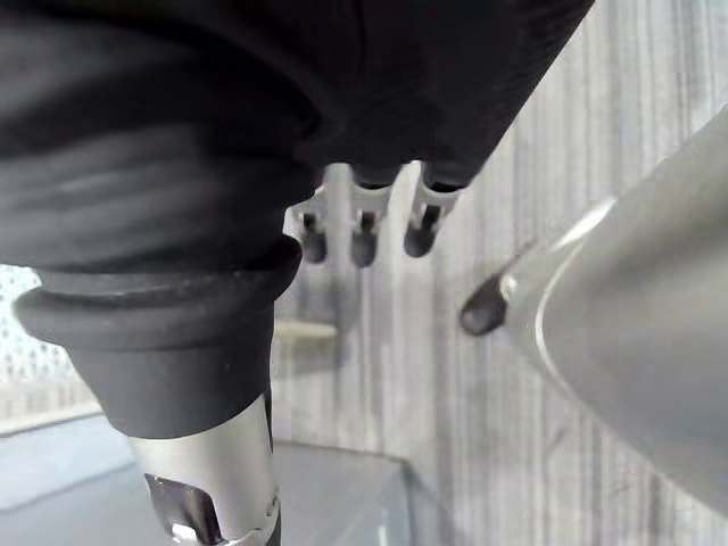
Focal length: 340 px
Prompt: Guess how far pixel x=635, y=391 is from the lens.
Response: It's about 16.2 cm away.

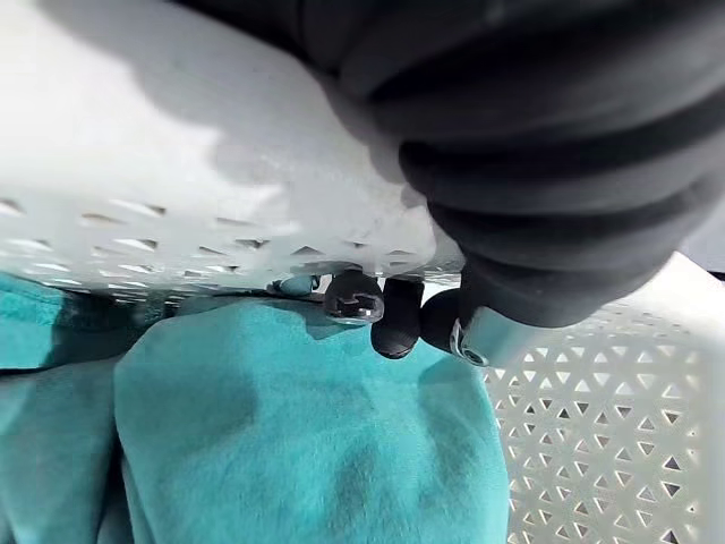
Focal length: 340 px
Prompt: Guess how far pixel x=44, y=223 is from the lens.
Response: It's about 7.3 cm away.

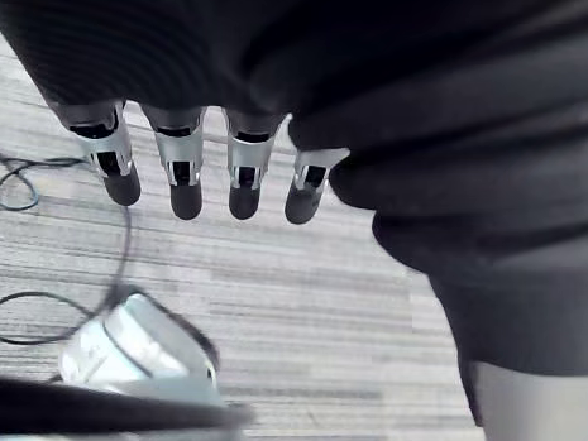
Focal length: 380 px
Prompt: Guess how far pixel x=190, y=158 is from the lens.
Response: It's about 16.3 cm away.

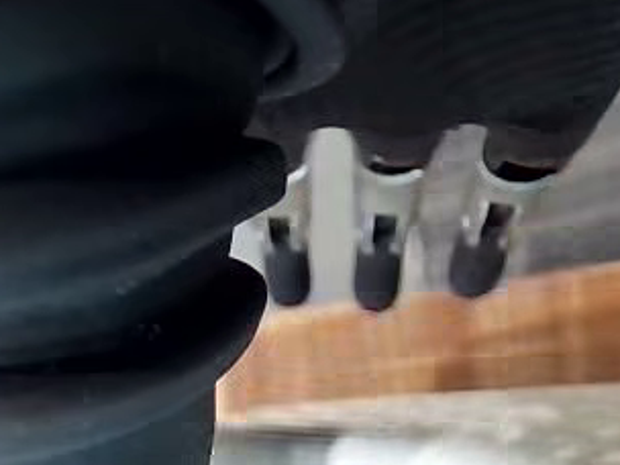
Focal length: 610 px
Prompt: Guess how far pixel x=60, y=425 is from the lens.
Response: It's about 5.6 cm away.

